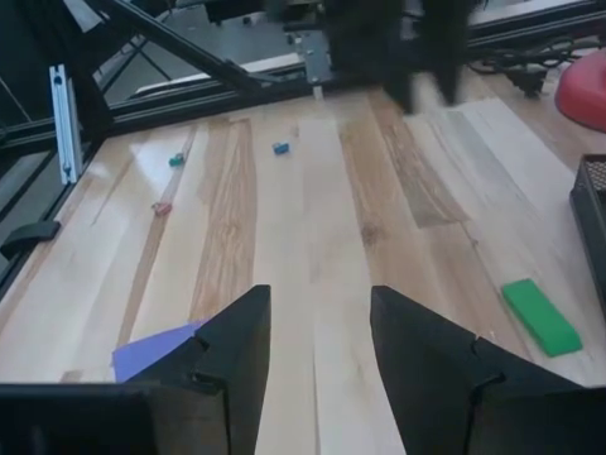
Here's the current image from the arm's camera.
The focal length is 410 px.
Length of the green eraser (longest side) in cm? Roughly is fine. -> It's about 5cm long.
I want to know how far the green eraser is from the camera. (in cm) Roughly is fine. -> Roughly 23cm from the viewpoint.
